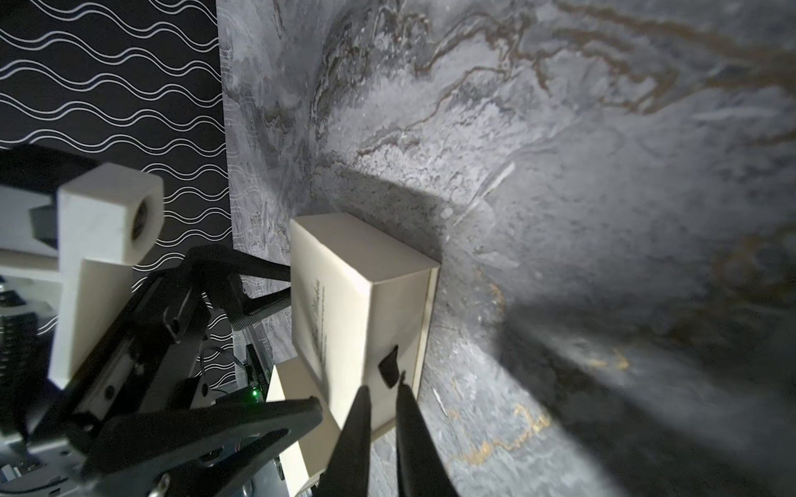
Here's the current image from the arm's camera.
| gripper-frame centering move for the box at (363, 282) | 1 cm left and 3 cm up. |
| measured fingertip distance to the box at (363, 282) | 4 cm. |
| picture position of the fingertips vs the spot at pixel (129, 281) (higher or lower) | Lower. |
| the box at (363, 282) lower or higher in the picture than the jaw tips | Higher. |
